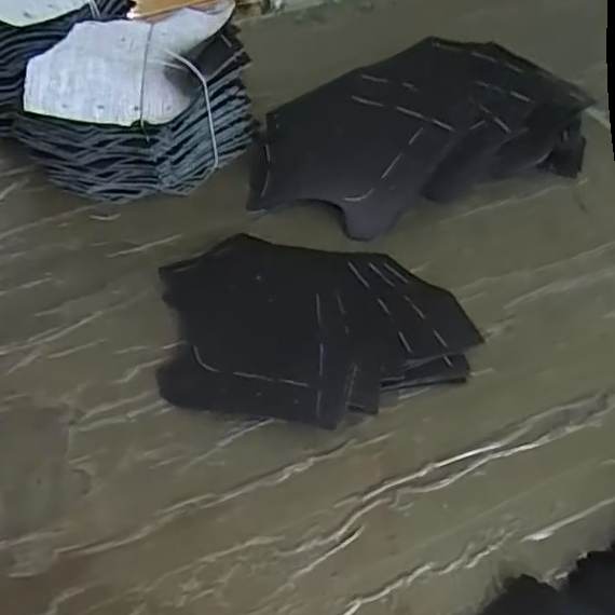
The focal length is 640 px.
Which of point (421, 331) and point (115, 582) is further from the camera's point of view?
point (421, 331)

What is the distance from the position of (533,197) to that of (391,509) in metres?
0.259

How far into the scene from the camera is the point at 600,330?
1.283 ft

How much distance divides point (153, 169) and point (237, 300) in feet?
0.404

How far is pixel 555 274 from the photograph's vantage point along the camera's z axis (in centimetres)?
41.9

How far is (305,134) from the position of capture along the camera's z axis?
0.460 m

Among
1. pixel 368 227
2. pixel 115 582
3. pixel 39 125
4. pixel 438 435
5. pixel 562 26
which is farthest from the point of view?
pixel 562 26

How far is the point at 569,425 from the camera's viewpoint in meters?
0.351

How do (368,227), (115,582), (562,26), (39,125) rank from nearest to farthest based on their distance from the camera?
1. (115,582)
2. (39,125)
3. (368,227)
4. (562,26)

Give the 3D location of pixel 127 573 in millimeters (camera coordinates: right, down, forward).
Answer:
(-84, 125, 301)

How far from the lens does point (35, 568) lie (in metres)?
0.300

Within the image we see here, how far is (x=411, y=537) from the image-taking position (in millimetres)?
314

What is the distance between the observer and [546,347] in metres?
0.383

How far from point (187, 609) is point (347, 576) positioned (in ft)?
0.247

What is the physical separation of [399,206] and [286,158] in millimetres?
88

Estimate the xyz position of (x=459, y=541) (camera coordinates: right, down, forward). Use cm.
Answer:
(7.4, 11.4, 31.3)

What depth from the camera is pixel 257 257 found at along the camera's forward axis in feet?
1.292

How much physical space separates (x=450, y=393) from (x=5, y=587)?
24.3 centimetres

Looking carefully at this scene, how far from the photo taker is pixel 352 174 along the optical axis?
17.22 inches

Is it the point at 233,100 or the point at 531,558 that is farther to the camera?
the point at 233,100

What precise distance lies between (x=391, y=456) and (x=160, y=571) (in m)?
0.128

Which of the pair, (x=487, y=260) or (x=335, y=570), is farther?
(x=487, y=260)

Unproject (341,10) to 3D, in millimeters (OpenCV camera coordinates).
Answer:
(33, -286, 617)
